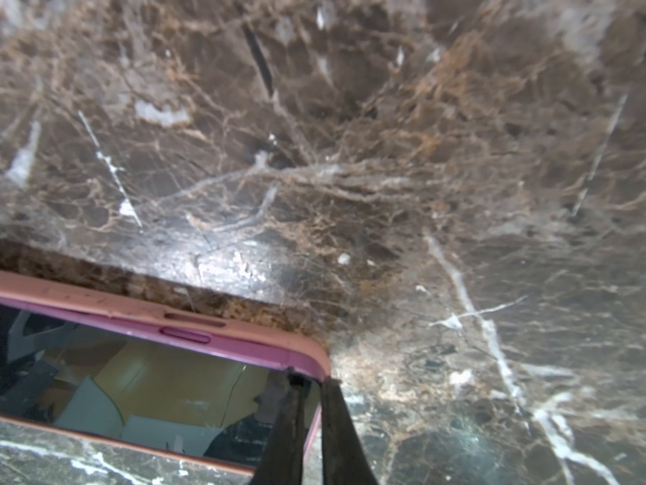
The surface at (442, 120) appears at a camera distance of 3.0 inches.
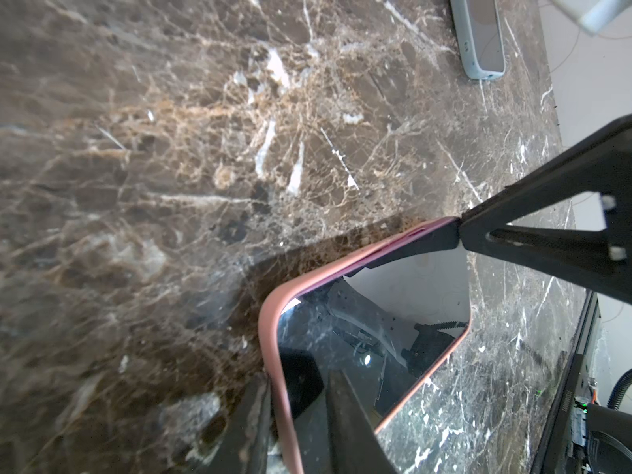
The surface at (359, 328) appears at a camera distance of 4.5 inches.
